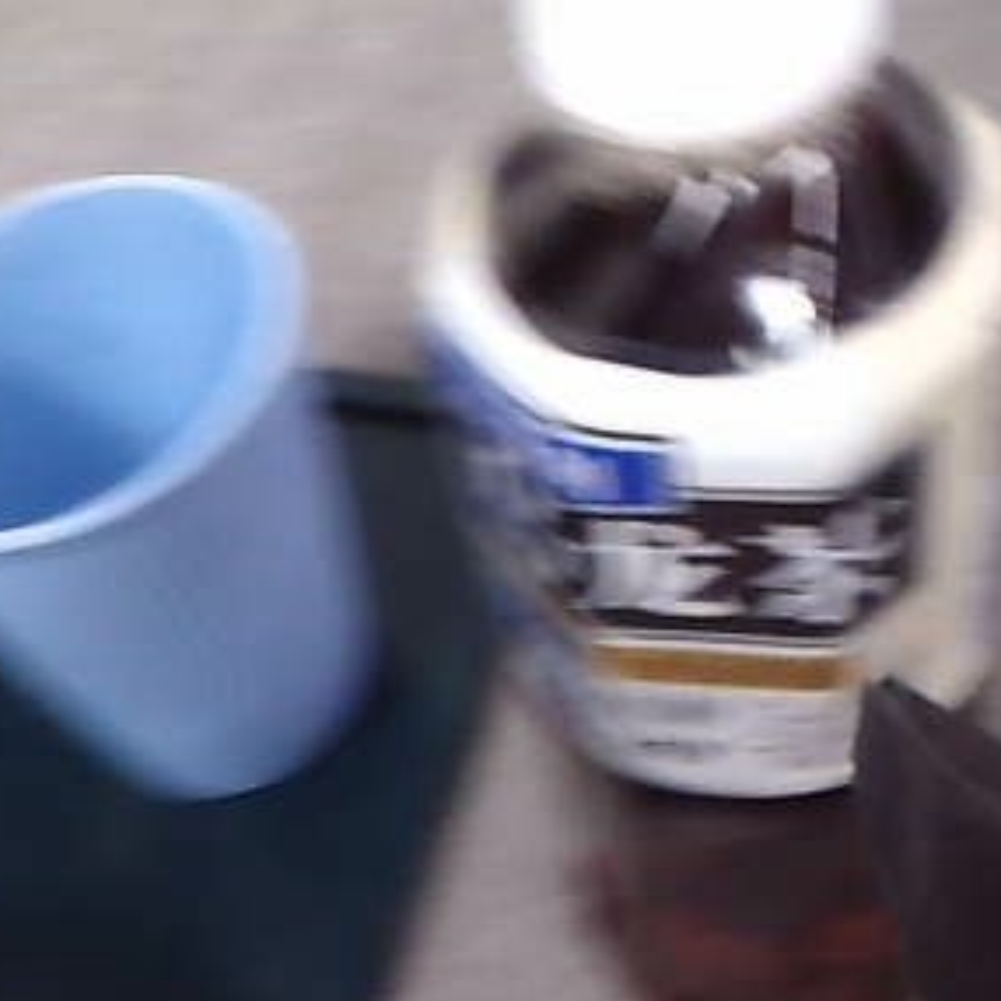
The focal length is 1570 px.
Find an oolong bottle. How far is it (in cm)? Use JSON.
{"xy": [719, 435], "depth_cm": 15.2}
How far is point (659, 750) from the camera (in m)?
0.199
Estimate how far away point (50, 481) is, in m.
0.303
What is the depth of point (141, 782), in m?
0.316
